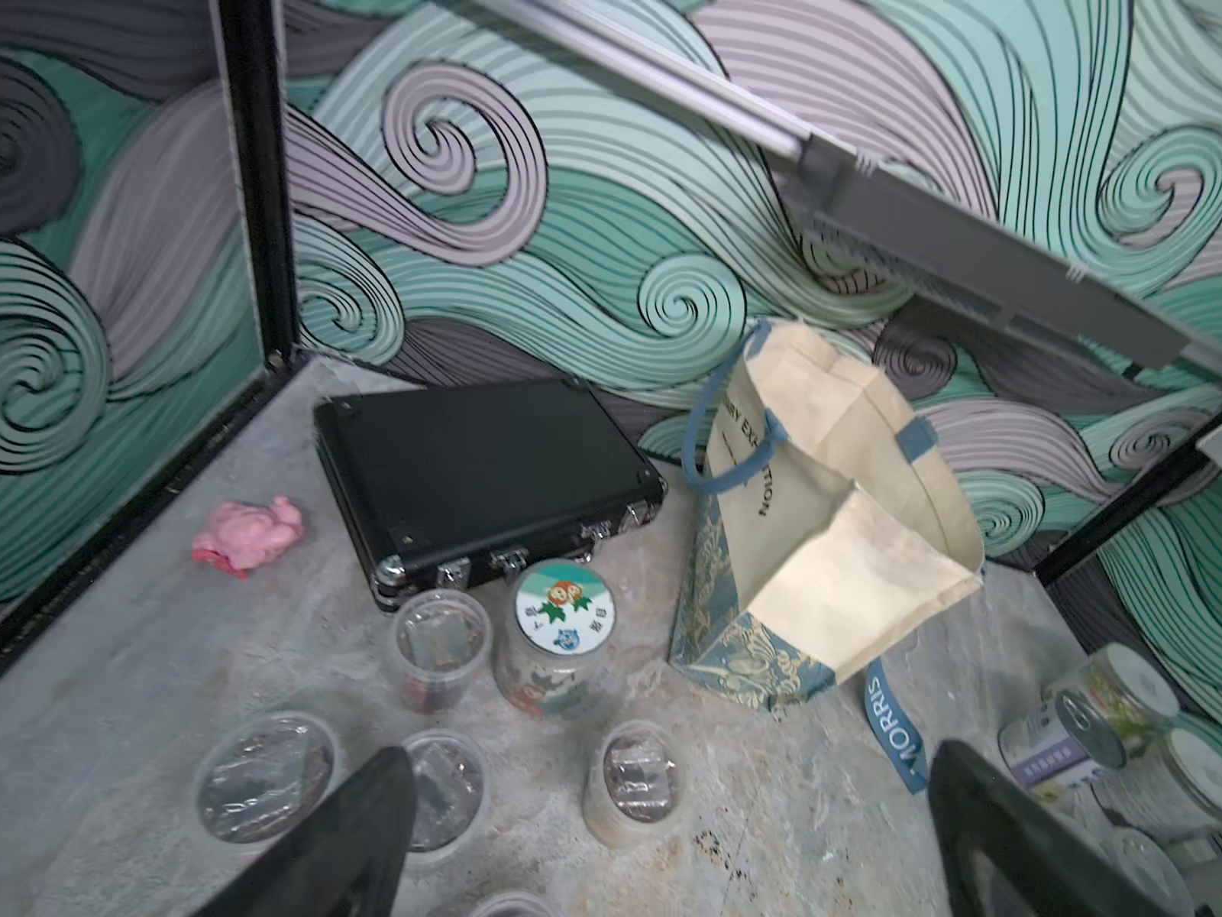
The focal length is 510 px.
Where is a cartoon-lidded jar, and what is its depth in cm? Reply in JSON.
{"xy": [555, 628], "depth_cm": 36.5}
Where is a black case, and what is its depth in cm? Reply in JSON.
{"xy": [484, 479], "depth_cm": 46.2}
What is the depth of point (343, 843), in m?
0.072
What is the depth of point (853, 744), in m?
0.496
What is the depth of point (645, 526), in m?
0.580
